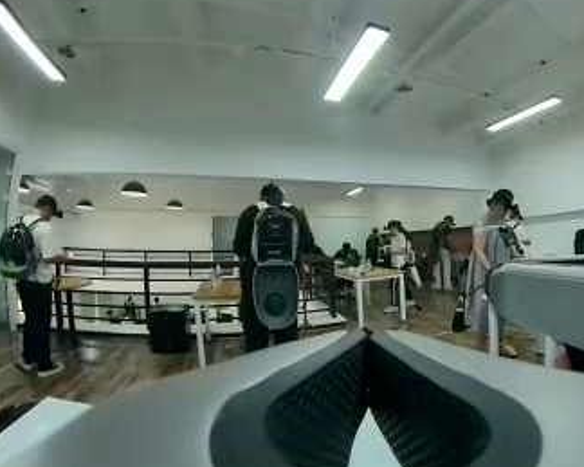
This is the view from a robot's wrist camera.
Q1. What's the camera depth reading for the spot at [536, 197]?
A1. 3.56 m.

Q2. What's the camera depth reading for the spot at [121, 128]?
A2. 3.44 m.

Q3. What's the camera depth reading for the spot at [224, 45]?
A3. 2.14 m.

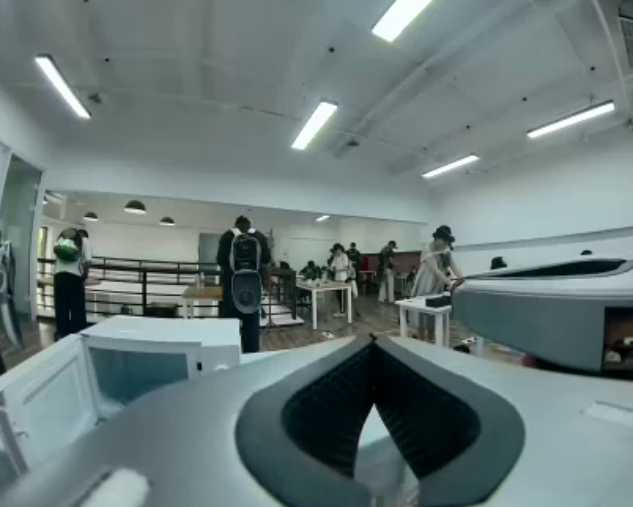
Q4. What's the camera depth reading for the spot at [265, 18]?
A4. 1.85 m.

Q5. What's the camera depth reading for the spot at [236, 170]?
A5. 4.05 m.

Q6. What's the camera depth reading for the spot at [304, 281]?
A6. 4.79 m.

